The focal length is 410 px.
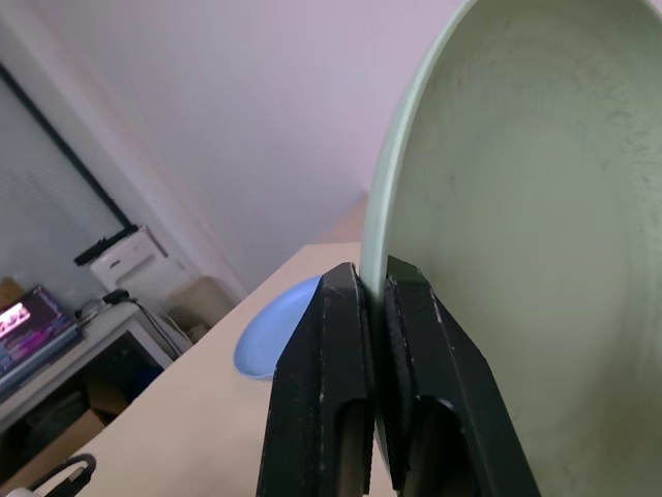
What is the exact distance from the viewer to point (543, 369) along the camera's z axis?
5.59 inches

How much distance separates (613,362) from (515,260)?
0.227 ft

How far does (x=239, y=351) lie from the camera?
0.56 metres

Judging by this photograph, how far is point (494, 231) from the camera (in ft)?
0.42

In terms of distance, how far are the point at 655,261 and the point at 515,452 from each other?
0.16 metres

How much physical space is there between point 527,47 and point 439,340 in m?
0.11

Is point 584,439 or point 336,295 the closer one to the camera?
point 336,295

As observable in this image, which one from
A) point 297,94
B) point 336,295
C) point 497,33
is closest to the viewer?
point 336,295

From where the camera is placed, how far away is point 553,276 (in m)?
0.14

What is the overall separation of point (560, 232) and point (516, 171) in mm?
32

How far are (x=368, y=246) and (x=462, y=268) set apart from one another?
0.05m

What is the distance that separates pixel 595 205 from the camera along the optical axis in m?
0.16

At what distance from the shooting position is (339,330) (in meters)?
0.07

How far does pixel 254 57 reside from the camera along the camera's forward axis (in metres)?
0.84

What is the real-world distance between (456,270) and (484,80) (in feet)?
0.19

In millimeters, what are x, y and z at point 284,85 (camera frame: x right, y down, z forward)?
(-83, -334, 840)

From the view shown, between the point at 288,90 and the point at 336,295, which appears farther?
the point at 288,90

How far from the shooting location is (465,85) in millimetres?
117

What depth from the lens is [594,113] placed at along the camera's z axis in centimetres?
15.5

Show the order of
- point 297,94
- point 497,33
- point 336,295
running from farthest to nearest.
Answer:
point 297,94 → point 497,33 → point 336,295

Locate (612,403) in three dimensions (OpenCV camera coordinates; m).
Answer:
(0.108, 0.058, 0.151)

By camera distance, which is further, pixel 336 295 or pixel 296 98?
pixel 296 98

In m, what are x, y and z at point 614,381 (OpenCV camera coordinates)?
(0.111, 0.052, 0.155)
